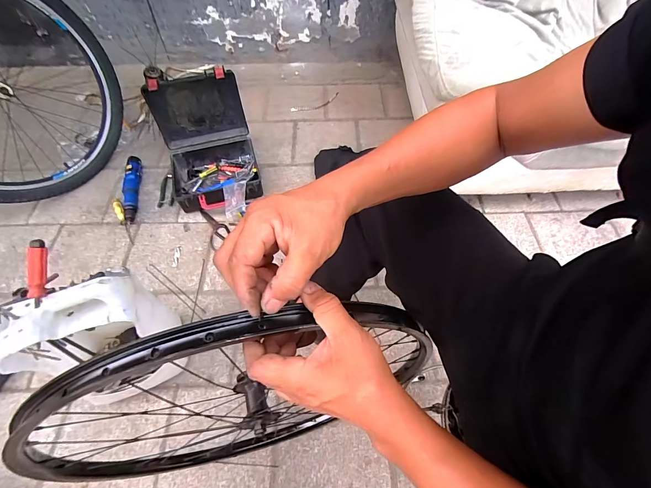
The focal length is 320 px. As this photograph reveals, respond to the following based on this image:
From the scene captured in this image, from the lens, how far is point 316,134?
4.140 feet

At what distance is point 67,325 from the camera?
1.838ft

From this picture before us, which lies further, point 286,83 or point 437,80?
point 286,83

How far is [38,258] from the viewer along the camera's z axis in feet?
1.744

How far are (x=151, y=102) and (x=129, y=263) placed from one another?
1.600 ft

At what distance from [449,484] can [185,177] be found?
1157 mm

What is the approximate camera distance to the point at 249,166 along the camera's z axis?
1104 millimetres

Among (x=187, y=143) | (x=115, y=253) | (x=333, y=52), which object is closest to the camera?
(x=115, y=253)

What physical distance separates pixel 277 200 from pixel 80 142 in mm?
1259

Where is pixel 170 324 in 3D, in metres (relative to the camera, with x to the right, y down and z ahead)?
(-0.353, 0.183, 0.737)

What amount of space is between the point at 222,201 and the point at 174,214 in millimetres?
177

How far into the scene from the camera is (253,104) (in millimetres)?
1342

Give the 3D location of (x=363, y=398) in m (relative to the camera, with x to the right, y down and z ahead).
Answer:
(0.033, 0.133, 0.280)

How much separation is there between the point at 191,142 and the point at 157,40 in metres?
0.620

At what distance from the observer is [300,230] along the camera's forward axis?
0.281m

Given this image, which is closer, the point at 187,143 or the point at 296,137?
the point at 187,143

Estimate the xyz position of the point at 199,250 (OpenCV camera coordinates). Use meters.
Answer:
(-0.390, 0.019, 1.003)

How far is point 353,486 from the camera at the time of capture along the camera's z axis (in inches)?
26.53

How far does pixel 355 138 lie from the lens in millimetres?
1256

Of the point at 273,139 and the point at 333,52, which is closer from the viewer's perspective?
the point at 273,139

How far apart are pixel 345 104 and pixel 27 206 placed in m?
1.189

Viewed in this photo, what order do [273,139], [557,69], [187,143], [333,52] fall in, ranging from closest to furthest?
[557,69] < [187,143] < [273,139] < [333,52]

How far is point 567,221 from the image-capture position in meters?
1.007
